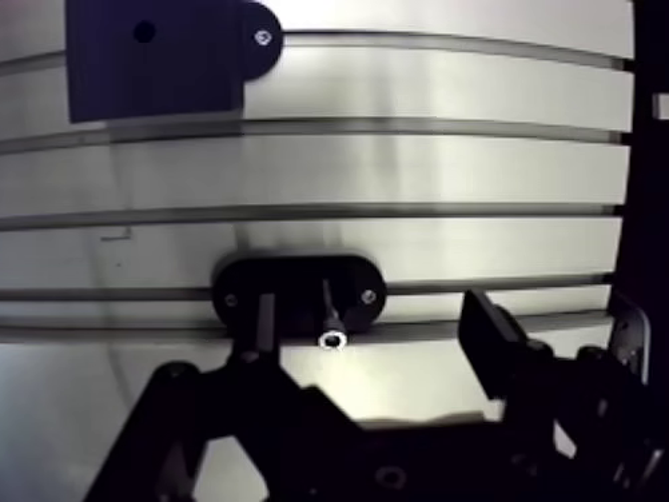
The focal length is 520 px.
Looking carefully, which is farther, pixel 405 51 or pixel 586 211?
pixel 586 211

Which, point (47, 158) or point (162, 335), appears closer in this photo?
point (47, 158)

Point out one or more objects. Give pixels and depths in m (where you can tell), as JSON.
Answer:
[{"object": "table", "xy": [456, 174], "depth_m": 0.298}, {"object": "low holder", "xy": [253, 283]}]

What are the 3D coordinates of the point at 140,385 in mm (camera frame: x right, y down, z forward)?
(-126, 88, 311)

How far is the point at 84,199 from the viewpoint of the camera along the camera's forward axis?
0.280 meters

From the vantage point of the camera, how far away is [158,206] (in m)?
0.286

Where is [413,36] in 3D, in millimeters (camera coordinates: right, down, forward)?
(47, -123, 276)

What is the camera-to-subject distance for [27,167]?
269 mm

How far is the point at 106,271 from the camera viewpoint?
0.295 meters

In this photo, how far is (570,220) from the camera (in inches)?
12.41

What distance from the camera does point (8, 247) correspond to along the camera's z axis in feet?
0.928

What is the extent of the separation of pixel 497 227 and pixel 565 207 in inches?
2.12

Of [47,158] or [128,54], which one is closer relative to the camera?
[128,54]

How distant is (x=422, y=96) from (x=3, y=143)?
0.844ft

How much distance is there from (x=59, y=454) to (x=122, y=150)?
0.772ft

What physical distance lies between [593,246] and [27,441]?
0.437 m

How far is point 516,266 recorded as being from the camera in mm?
321

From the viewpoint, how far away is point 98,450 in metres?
0.325
